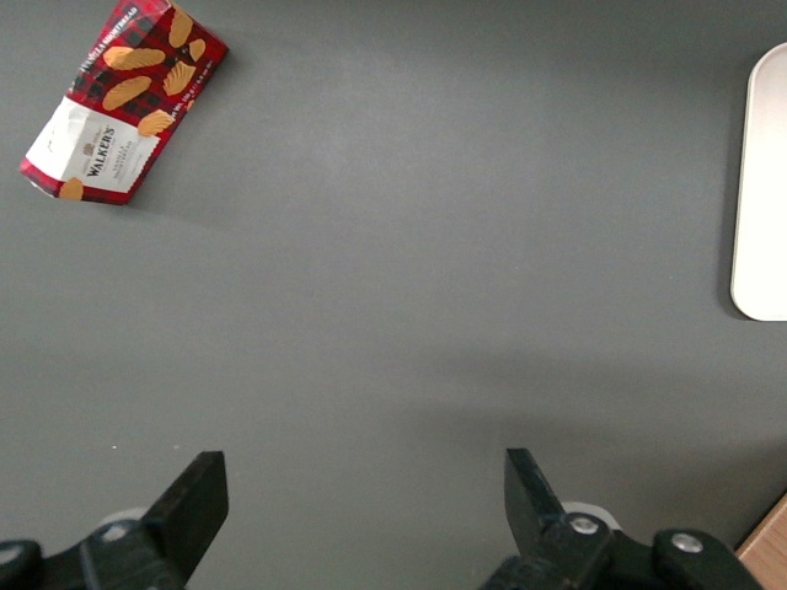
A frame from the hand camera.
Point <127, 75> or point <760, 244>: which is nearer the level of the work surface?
point <760, 244>
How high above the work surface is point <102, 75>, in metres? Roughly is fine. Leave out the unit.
0.10
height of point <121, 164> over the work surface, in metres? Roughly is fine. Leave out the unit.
0.04
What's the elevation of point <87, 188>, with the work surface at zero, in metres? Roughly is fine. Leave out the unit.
0.06
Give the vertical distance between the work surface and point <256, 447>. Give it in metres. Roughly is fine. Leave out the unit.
0.00
